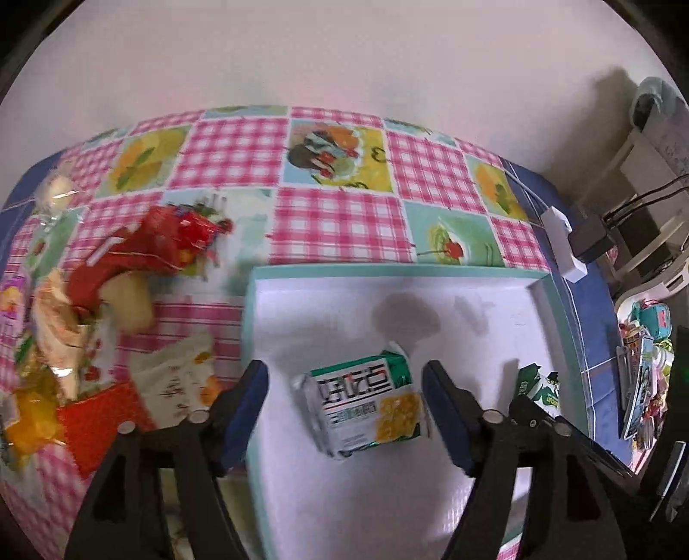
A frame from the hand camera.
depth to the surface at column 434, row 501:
14.0cm.
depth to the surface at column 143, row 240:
14.0cm.
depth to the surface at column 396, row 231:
24.1cm.
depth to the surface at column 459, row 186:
29.6cm.
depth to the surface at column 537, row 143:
33.6cm.
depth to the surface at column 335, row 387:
14.2cm.
